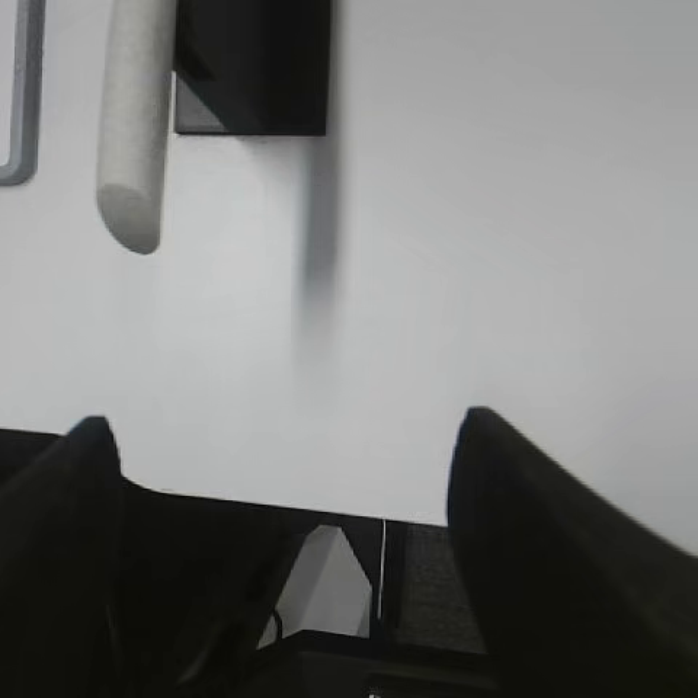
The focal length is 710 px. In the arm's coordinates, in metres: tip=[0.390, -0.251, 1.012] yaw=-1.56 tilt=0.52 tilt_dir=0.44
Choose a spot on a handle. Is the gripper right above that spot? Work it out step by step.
Handle: pixel (140, 50)
Where the gripper would land: (388, 392)
Gap right in the picture ≈ -0.064 m
Gap up in the picture ≈ 0.114 m
Picture right, in the arm's axes = (cos(yaw), sin(yaw)) = (cos(-1.56), sin(-1.56)) = (0.011, -1.000)
Picture up, in the arm's axes = (-sin(yaw), cos(yaw)) = (1.000, 0.011)
Move = gap right × picture right + gap up × picture up = -0.064 × (0.011, -1.000) + 0.114 × (1.000, 0.011) = (0.113, 0.065) m
Goal = tip + move = (0.390, -0.251) + (0.113, 0.065) = (0.503, -0.186) m
Distance to move = √(0.113² + 0.065²) = 0.130 m
Lined up (within 0.02 m)? 0.130 ≥ 0.02, so no
